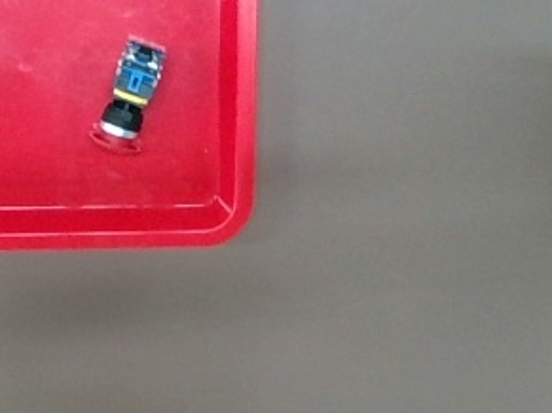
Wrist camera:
**Question:** The red tray @ x=8, y=215 — depth?
a: 53.8 centimeters b: 31.6 centimeters
**Answer:** a

**Question:** How far into the scene is the surface at x=384, y=243, counting from the camera?
a: 110.8 centimeters b: 60.5 centimeters c: 33.0 centimeters d: 18.0 centimeters
**Answer:** b

**Question:** Is the surface at x=551, y=88 nearer than 25 centimeters to the camera or not?
a: Yes b: No
**Answer:** b

**Question:** Let me know the depth of the surface at x=33, y=241.
a: 37.6 centimeters b: 73.7 centimeters c: 52.6 centimeters
**Answer:** c

